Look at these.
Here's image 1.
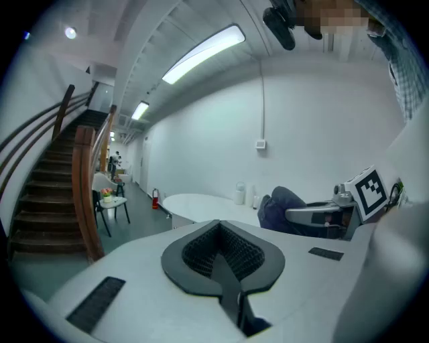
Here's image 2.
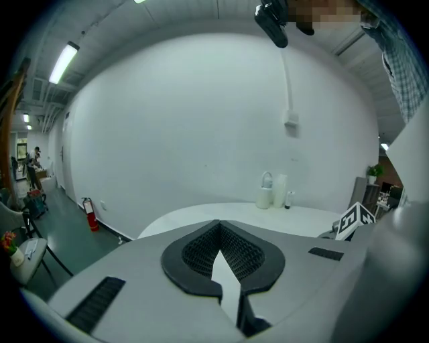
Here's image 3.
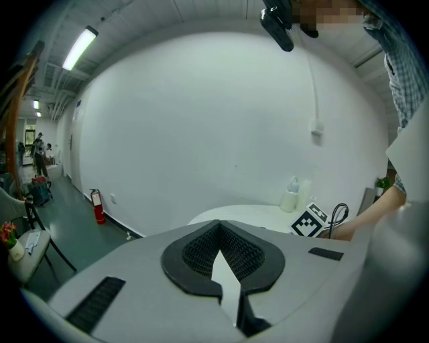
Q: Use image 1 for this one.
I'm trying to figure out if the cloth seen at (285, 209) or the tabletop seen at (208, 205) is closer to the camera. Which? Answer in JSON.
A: {"estimate": "cloth"}
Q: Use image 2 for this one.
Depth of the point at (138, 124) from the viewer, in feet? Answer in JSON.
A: {"estimate_ft": 2.0}
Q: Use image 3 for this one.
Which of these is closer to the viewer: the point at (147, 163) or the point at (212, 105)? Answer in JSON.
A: {"estimate": "point at (212, 105)"}
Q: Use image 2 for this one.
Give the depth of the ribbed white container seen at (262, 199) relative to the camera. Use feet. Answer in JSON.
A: {"estimate_ft": 1.8}
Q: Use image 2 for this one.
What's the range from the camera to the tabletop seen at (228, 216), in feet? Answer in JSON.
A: {"estimate_ft": 1.5}
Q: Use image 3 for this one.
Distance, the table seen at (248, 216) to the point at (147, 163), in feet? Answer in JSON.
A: {"estimate_ft": 2.5}
